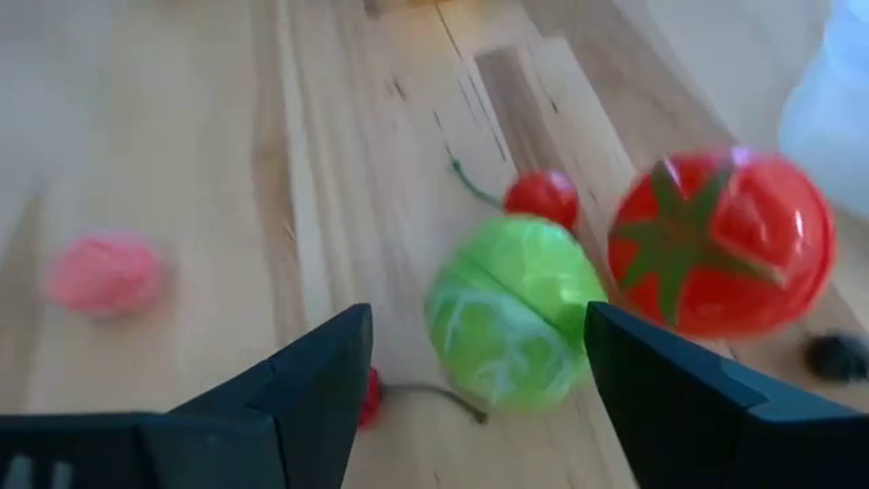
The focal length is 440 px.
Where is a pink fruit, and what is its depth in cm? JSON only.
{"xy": [105, 272], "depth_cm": 13.8}
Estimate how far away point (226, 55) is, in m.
0.21
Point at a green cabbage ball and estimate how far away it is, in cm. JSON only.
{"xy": [518, 311], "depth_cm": 11.1}
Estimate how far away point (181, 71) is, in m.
0.21
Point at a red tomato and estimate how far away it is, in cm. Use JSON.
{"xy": [720, 245], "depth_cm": 10.7}
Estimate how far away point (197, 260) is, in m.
0.16
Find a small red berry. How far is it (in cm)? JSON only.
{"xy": [541, 194], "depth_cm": 14.3}
